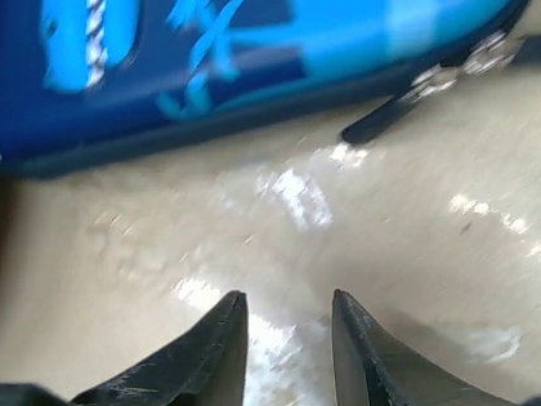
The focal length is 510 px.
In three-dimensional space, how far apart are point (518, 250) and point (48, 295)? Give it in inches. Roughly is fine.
7 inches
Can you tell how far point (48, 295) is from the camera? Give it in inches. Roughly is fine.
9 inches
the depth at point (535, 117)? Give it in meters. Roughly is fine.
0.16 meters
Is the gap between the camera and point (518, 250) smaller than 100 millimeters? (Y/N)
N
